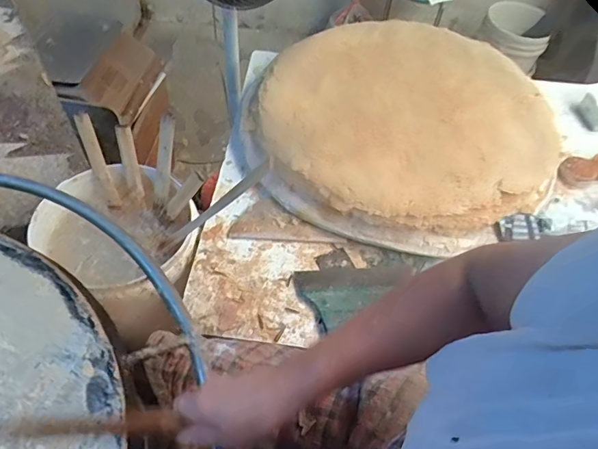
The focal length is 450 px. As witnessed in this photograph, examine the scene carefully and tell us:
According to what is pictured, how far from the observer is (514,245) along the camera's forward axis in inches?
15.44

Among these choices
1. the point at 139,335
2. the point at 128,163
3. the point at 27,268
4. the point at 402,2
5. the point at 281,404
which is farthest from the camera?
the point at 402,2

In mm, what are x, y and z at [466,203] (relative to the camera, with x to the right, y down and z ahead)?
(295, -37, 785)

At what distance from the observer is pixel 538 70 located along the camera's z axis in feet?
6.315

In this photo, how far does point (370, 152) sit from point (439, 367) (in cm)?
56.8

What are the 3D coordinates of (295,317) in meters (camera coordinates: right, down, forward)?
(-0.006, 0.153, 0.733)

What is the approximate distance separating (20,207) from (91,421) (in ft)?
2.237

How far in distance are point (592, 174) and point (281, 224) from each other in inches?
26.50

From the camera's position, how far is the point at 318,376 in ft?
1.330

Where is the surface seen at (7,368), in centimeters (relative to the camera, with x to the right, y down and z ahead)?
(-30.6, 15.1, 46.7)

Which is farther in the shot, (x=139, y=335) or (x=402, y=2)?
(x=402, y=2)

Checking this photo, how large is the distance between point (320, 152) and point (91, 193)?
459mm

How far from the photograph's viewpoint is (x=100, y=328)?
50.4 cm

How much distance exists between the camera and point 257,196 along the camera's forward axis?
88.0 cm

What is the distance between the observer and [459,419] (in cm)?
28.9

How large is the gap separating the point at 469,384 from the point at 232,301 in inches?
19.10

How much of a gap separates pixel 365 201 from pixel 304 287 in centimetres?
18.5

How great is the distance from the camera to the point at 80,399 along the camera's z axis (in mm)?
456

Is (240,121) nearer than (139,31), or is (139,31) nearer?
(240,121)

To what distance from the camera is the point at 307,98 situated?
93.6 centimetres

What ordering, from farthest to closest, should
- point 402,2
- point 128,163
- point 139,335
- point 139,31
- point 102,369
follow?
point 139,31
point 402,2
point 128,163
point 139,335
point 102,369

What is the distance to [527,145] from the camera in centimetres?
94.1

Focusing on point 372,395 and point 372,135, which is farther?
point 372,135
